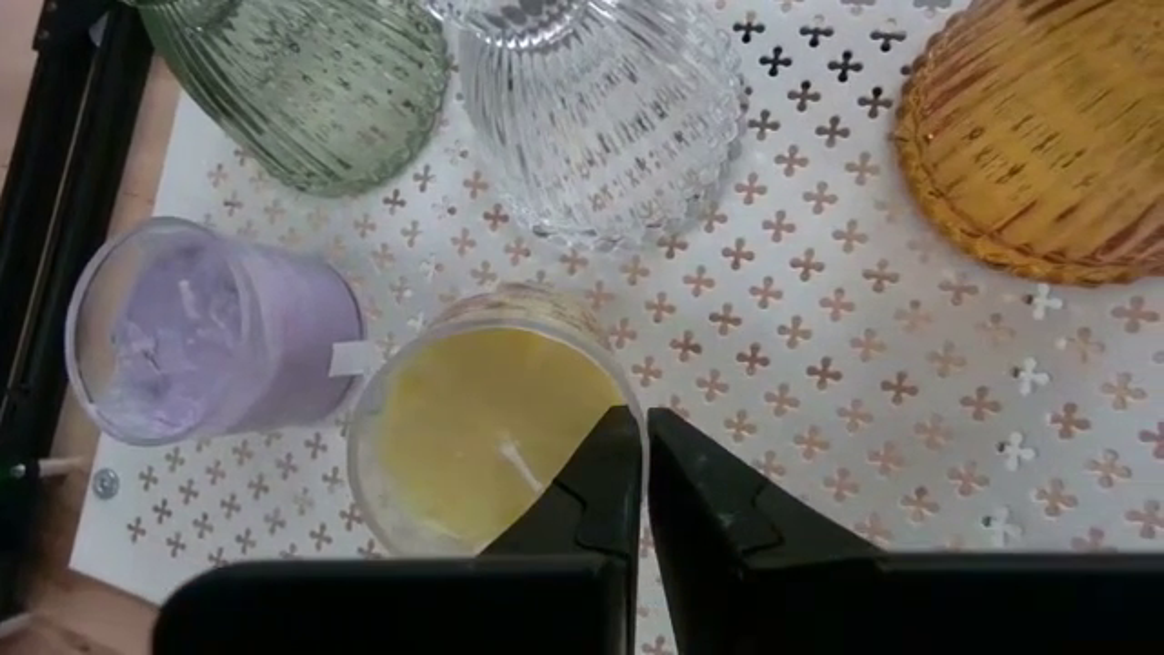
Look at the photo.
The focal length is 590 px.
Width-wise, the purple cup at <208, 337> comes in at 0.047m.
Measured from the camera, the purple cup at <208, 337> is 0.139m away.
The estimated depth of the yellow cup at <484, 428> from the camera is 0.114m.
